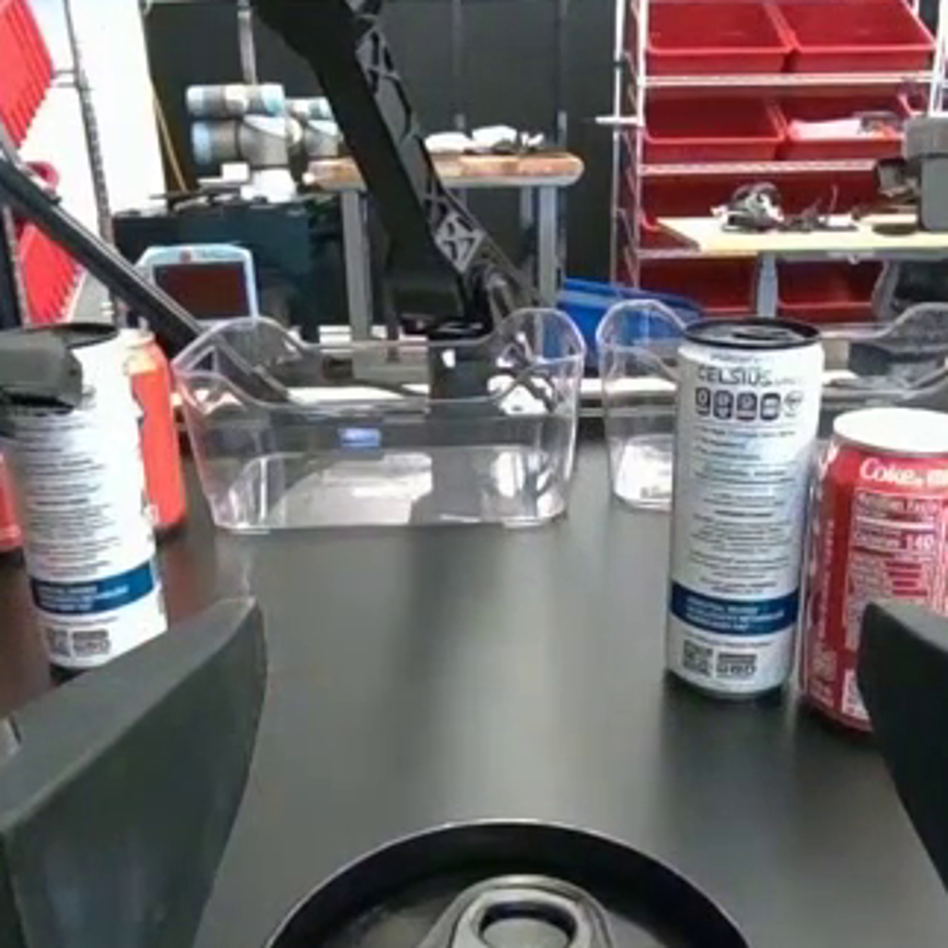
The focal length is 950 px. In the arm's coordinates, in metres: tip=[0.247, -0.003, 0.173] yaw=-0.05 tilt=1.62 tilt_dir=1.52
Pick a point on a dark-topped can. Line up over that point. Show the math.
Dark-topped can: at (518, 920)
Going straight down, the gripper lands: below the picture
Error right in the picture ≈ -0.007 m
Error up in the picture ≈ -0.012 m (measured parallel to the ground, though from here the point appears above the landing spot)
Picture right, in the arm's axes = (cos(yaw), sin(yaw)) = (cos(-0.05), sin(-0.05)) = (0.999, -0.050)
Picture up, in the arm's axes = (-sin(yaw), cos(yaw)) = (0.050, 0.999)
Move = error right * picture right + error up * picture up = -0.007 * (0.999, -0.050) + (-0.012) * (0.050, 0.999) = (-0.008, -0.012) m
Target = tip + move = (0.247, -0.003) + (-0.008, -0.012) = (0.239, -0.015) m
Length of the move = sqrt((-0.008)^2 + (-0.012)^2) = 0.014 m
Lined up already (within 0.02 m)? 0.014 < 0.02, so yes
